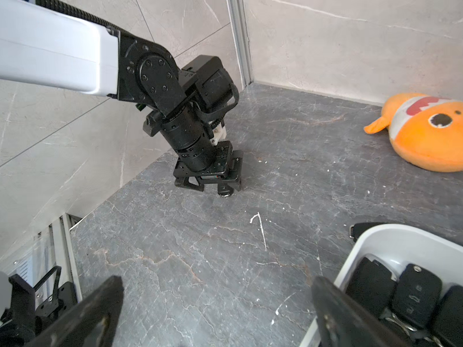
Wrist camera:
> Hand placement for shoving the orange plush toward the gripper: right or left side of it, from the camera's view?
A) right
B) left
A
> For the longest reach from an image edge to the black car key at pixel (420, 286), should the arm enter from the right or left edge?
A) left
B) right
A
> Suppose a camera move to centre the orange plush is too small. Which side of centre will the orange plush still be on, right or left?
A) left
B) right
B
> A curtain is lowered over the photo from its top edge. Which of the black car key at pixel (420, 286) or the orange plush gets covered first?
A) the black car key
B) the orange plush
B
